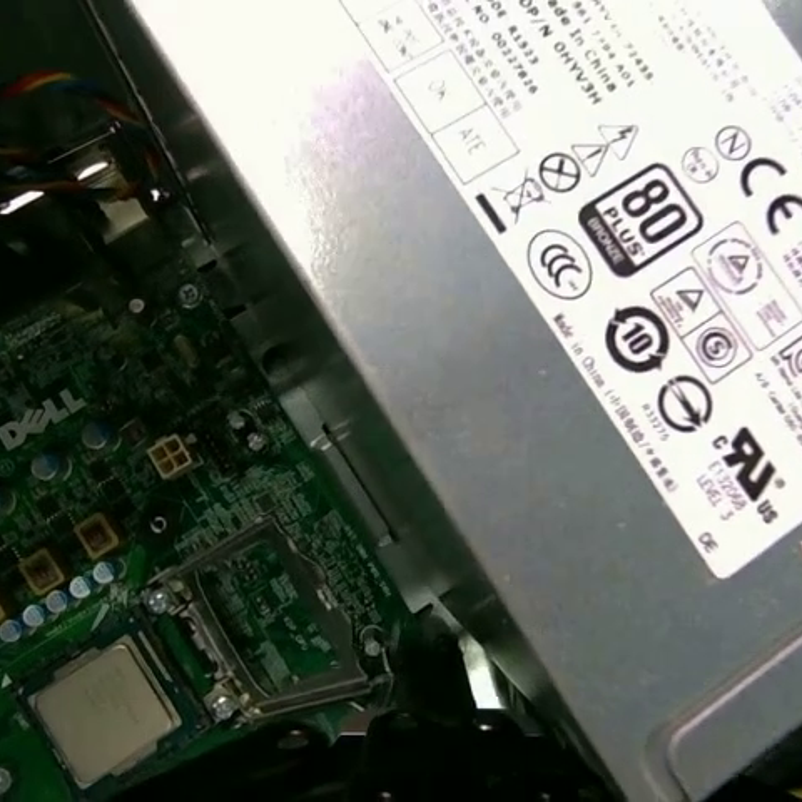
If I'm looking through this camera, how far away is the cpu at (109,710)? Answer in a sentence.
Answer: The cpu at (109,710) is at a depth of 18.6 cm.
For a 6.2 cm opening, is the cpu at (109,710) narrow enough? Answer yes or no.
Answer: yes
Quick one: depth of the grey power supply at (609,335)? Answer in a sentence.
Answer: The range from the camera to the grey power supply at (609,335) is 6.8 cm.
